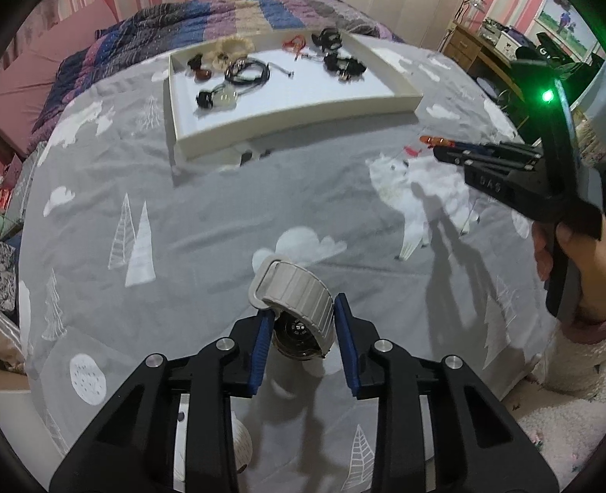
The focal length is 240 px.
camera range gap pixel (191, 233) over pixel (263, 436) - 4.8 cm
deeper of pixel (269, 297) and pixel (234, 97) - pixel (234, 97)
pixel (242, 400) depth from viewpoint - 15.6 cm
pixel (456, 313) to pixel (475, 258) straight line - 7.3 cm
